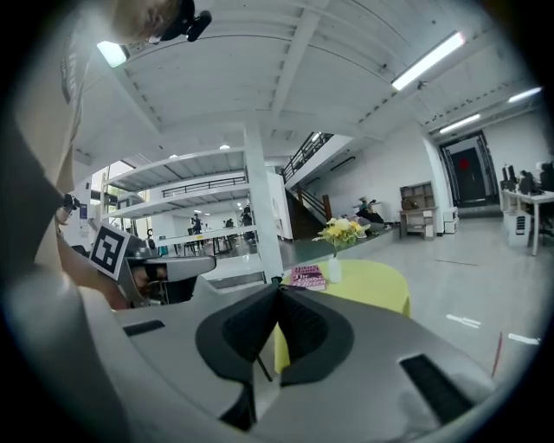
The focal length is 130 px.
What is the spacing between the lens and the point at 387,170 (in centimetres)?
298.1

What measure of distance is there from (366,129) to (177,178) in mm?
4023

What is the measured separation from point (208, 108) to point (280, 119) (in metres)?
1.22

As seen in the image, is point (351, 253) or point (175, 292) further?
point (351, 253)

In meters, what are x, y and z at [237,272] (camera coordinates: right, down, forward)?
(-0.407, 0.556, 1.259)

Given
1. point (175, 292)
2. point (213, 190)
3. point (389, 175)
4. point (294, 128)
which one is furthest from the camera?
point (389, 175)

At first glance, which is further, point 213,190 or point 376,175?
point 376,175

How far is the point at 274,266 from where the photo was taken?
69.94 inches

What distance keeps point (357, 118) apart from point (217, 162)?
3000mm

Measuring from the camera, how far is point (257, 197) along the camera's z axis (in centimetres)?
177.1

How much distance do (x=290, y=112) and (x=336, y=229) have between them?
8.088ft

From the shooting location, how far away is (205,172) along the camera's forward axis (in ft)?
5.54

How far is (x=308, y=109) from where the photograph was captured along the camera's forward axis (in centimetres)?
194.3

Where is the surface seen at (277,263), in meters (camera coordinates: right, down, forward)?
(0.007, 0.638, 1.784)

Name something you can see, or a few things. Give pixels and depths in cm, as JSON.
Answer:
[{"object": "vase", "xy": [334, 269], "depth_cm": 56.1}]

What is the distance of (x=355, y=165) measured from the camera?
4075mm

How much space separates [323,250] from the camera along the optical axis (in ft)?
8.31

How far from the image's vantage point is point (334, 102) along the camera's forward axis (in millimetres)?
1749
